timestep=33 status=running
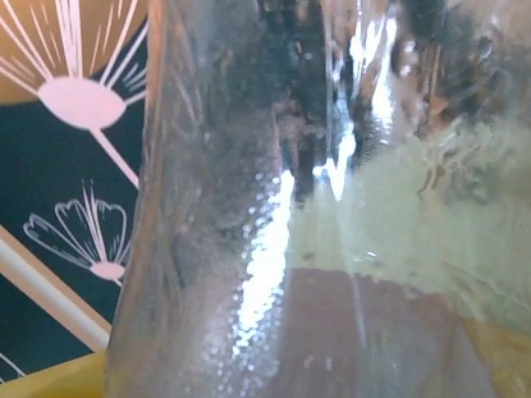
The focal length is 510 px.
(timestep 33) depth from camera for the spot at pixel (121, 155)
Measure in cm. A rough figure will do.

roughly 37 cm

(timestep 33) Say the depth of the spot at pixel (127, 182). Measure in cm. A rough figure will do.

roughly 39 cm

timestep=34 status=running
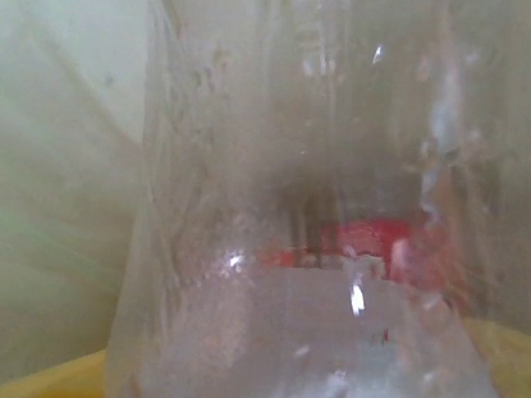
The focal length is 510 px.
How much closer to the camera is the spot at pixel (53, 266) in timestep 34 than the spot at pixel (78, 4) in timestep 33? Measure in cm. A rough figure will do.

13 cm

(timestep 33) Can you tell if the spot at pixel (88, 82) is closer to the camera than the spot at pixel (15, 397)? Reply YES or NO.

NO

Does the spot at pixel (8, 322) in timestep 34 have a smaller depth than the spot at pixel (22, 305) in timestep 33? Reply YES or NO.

YES

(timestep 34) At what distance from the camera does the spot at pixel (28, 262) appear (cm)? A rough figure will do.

roughly 17 cm

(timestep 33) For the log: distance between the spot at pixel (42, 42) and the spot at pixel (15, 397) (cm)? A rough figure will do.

roughly 31 cm

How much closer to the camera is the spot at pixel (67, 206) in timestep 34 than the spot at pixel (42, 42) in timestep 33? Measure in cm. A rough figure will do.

15 cm

